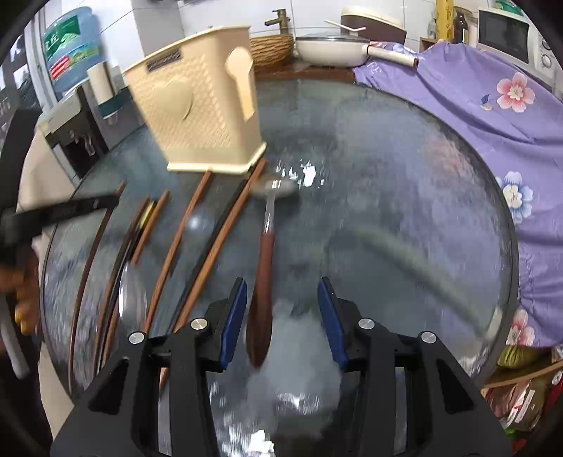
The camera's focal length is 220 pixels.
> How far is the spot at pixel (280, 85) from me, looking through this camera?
47.5 cm
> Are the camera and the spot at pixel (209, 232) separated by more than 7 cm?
yes
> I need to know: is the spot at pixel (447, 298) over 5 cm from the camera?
yes
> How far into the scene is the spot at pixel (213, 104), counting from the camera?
17.0 cm
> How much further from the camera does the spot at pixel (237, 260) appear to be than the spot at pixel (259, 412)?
7.0 cm
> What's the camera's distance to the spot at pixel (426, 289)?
12.6 cm
